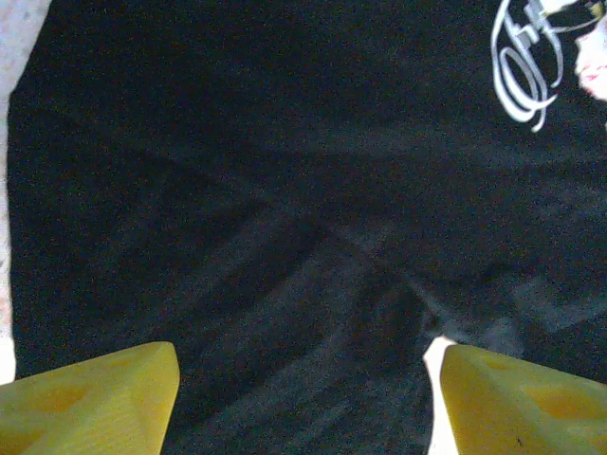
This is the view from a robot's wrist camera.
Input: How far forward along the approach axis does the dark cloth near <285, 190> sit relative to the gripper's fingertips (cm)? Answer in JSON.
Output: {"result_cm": 9.9}
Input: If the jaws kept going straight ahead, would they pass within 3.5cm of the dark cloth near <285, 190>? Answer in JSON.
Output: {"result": true}
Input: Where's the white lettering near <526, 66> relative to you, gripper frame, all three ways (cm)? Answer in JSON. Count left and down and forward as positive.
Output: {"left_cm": -13.4, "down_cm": -5.8, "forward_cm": 18.2}
